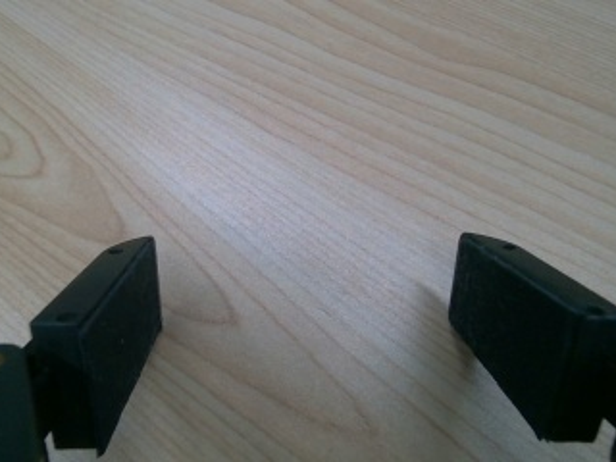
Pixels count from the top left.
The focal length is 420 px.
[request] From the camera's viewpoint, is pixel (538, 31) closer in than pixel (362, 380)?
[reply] No
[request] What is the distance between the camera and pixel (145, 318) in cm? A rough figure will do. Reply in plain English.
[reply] That's 8 cm.
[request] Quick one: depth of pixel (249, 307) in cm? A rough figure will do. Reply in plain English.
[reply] 11 cm or so.
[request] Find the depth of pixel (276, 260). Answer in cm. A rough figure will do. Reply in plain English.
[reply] The camera is 12 cm from pixel (276, 260).
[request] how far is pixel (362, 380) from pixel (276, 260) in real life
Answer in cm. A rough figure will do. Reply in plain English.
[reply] Around 4 cm.
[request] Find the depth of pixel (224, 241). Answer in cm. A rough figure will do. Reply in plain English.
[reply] Estimated at 12 cm.
